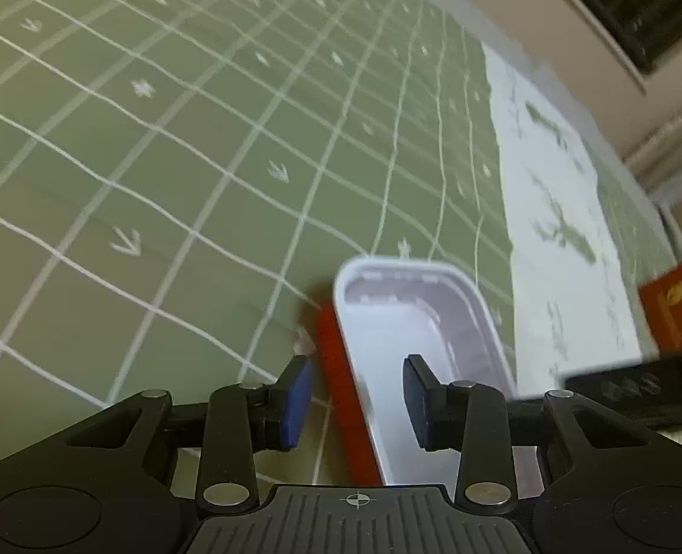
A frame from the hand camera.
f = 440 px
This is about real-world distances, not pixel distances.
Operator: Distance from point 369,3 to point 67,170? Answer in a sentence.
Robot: The actual distance between point 67,170 and point 369,3 is close to 47.9 cm.
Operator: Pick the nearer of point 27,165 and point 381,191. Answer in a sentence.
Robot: When point 27,165 and point 381,191 are compared by distance to the camera, the closer is point 27,165.
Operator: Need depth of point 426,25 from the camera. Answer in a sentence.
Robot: Point 426,25 has a depth from the camera of 59.9 cm.
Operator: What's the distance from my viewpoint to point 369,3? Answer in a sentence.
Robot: From where the picture was taken, point 369,3 is about 50.7 cm away.
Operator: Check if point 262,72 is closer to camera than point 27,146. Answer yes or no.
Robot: no
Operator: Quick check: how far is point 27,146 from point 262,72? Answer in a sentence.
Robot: The 3D distance between point 27,146 and point 262,72 comes to 18.7 cm.
